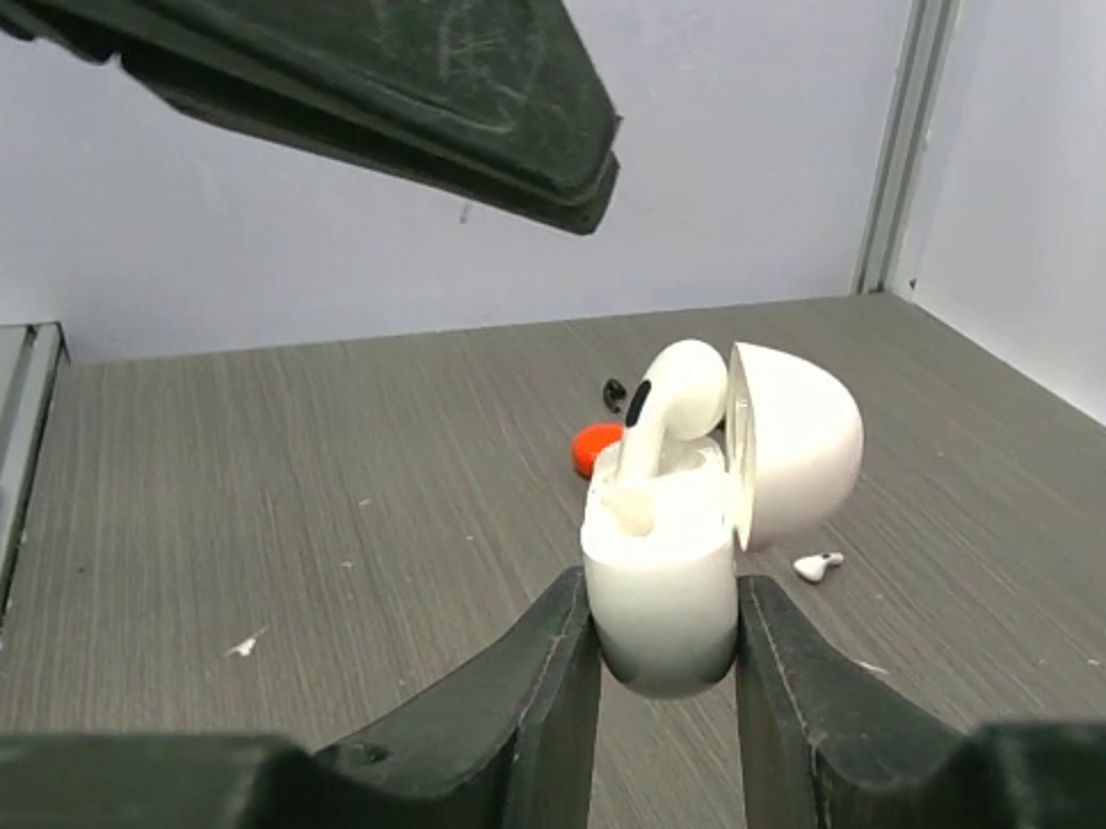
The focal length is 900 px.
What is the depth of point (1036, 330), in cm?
76.2
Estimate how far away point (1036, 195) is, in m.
0.742
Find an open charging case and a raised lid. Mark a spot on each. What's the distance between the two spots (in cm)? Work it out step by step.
Open charging case: pixel (668, 585), depth ≈ 11.5 cm
Raised lid: pixel (798, 448), depth ≈ 11.9 cm
Difference in the image plane ≈ 2.5 cm
Depth difference = 11.9 - 11.5 = 0.4 cm
Total distance = √(difference in the image plane² + depth difference²) = √(2.5² + 0.4²) = 2.5 cm
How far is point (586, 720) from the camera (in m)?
0.120
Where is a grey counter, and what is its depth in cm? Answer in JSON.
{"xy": [307, 494], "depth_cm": 51.0}
